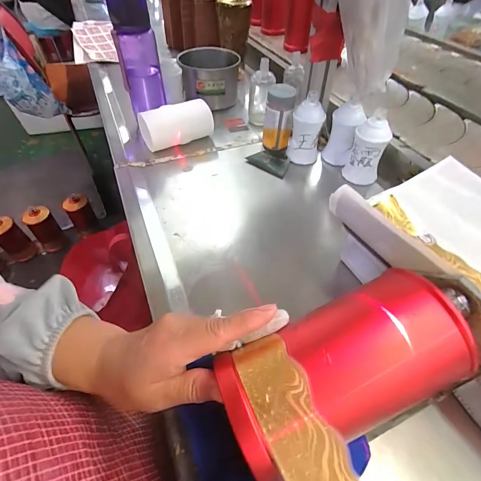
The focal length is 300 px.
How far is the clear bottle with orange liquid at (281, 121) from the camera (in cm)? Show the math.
Edges: (284, 83), (273, 150)
Real size: about 12.8 cm
Size in the image = sqrt((284 - 273)^2 + (150 - 83)^2) = 68 px
Depth = focal length * real size / size in the image = 300 * 12.8 / 68 = 56.5 cm
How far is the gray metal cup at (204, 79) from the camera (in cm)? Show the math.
Edges: (212, 46), (212, 111)
Real size: about 15.3 cm
Size in the image = 111 - 46 = 65 px
Depth = focal length * real size / size in the image = 300 * 15.3 / 65 = 70.6 cm
